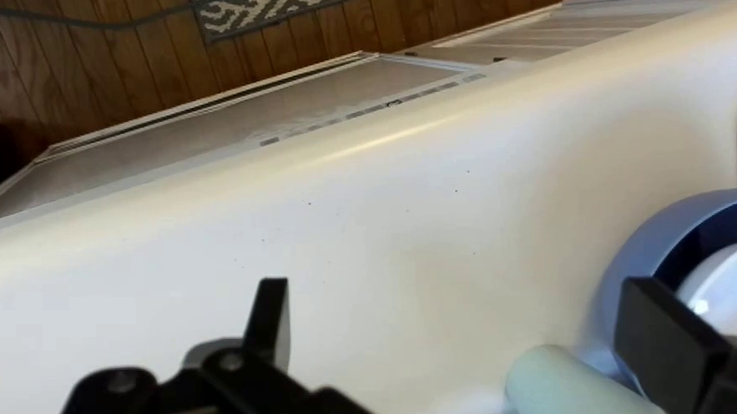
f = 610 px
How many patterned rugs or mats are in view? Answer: There is one, partly visible at the top.
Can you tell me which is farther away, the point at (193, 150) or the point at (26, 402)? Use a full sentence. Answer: Between the point at (193, 150) and the point at (26, 402), the more distant from the lens is the point at (193, 150).
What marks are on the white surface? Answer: It has a few tiny dark specks scattered on it.
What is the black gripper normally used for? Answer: Grasping and holding objects.
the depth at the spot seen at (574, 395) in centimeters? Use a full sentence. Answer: From the viewpoint of this photo, the spot seen at (574, 395) is 39.6 centimeters away.
